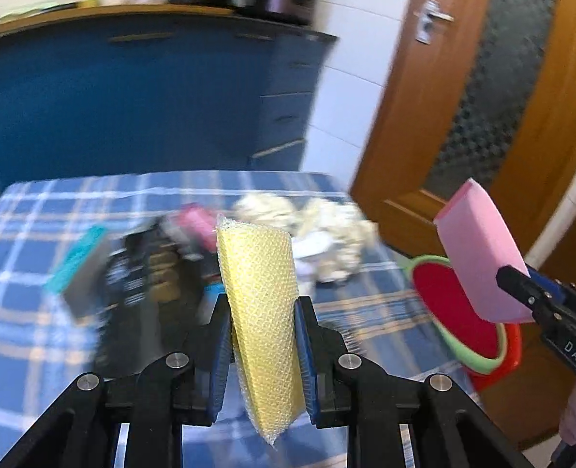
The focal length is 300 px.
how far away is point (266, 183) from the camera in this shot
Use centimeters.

44.5 centimeters from the camera.

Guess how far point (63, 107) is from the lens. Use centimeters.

Approximately 42.4 centimeters.

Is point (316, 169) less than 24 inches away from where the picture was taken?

Nope.

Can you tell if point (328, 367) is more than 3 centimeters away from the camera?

Yep.

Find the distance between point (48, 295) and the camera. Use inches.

It's about 8.5 inches away.

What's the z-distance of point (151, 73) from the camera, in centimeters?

Approximately 55.7 centimeters.

